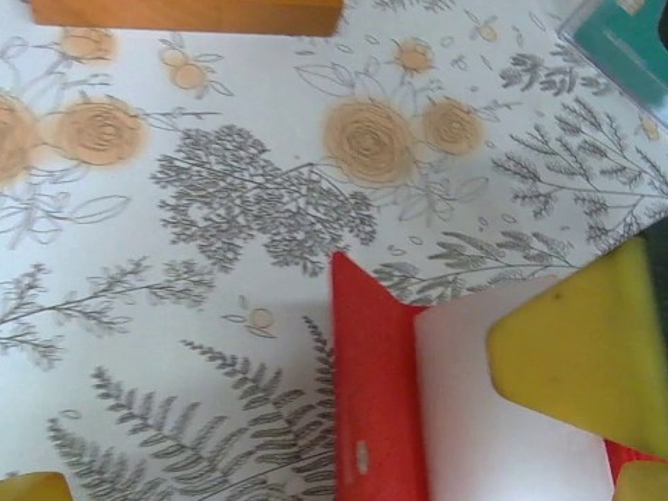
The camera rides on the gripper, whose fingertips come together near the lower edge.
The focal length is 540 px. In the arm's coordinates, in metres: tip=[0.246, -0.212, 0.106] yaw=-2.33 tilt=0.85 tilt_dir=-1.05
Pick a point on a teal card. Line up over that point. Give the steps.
Teal card: at (626, 25)
Going straight down, the gripper lands at: (255, 494)
Error right in the image ≈ 0.175 m
Error up in the image ≈ 0.220 m
Image right, in the arm's axes = (cos(yaw), sin(yaw)) = (cos(-2.33), sin(-2.33)) = (-0.688, -0.725)
Image up, in the arm's axes = (-sin(yaw), cos(yaw)) = (0.725, -0.688)
Move = error right · image right + error up · image up = 0.175 · (-0.688, -0.725) + 0.220 · (0.725, -0.688) = (0.039, -0.278) m
Goal = tip + move = (0.246, -0.212) + (0.039, -0.278) = (0.285, -0.490) m
Length of the move = √(0.039² + (-0.278)²) = 0.281 m
Lined up before moving (within 0.02 m)? 0.281 ≥ 0.02, so no
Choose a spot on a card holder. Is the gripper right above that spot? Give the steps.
Card holder: at (372, 436)
Going straight down, the gripper lands at: (255, 494)
Error right in the image ≈ 0.023 m
Error up in the image ≈ 0.015 m
Image right, in the arm's axes = (cos(yaw), sin(yaw)) = (cos(-2.33), sin(-2.33)) = (-0.688, -0.725)
Image up, in the arm's axes = (-sin(yaw), cos(yaw)) = (0.725, -0.688)
Move = error right · image right + error up · image up = 0.023 · (-0.688, -0.725) + 0.015 · (0.725, -0.688) = (-0.005, -0.027) m
Goal = tip + move = (0.246, -0.212) + (-0.005, -0.027) = (0.241, -0.239) m
Length of the move = √((-0.005)² + (-0.027)²) = 0.027 m
Lined up (within 0.02 m)? 0.027 ≥ 0.02, so no
